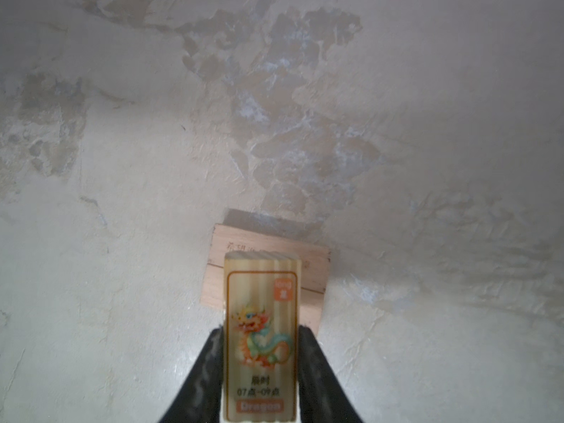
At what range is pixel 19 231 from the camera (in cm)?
18.4

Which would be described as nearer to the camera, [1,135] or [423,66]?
[423,66]

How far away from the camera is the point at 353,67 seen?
0.163 metres

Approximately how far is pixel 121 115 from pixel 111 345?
0.166 m

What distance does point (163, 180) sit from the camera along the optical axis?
172mm

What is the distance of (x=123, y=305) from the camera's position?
171 mm

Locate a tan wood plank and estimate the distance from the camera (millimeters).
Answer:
[272, 243], 148 millimeters

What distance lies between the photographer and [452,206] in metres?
0.153

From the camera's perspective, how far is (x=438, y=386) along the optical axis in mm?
150

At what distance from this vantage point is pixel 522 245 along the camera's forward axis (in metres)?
0.149

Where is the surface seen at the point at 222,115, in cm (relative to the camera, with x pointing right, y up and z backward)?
(-4.4, 6.5, -17.0)

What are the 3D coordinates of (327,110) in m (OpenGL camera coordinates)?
(0.029, 0.063, -0.163)

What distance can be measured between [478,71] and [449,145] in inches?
1.78

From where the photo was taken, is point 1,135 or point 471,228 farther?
point 1,135

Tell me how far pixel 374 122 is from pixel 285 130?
0.186ft

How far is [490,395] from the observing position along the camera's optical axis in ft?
0.482

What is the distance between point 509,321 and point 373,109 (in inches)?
5.45

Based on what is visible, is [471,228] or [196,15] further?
[196,15]
